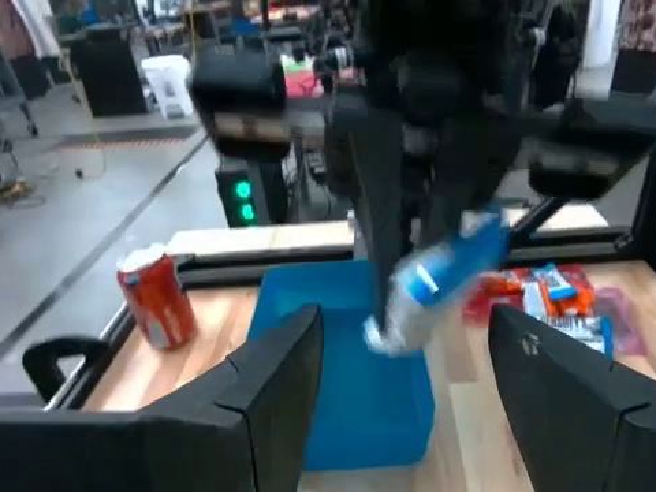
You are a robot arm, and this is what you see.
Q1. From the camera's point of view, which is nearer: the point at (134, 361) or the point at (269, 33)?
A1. the point at (134, 361)

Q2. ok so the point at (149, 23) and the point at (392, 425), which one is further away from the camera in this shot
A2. the point at (149, 23)

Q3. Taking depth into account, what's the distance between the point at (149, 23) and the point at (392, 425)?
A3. 543 cm

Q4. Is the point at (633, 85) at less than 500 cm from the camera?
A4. yes

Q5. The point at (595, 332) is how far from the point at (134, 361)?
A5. 56 cm

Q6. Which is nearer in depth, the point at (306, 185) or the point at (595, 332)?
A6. the point at (595, 332)

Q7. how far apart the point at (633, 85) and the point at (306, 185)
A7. 217 cm

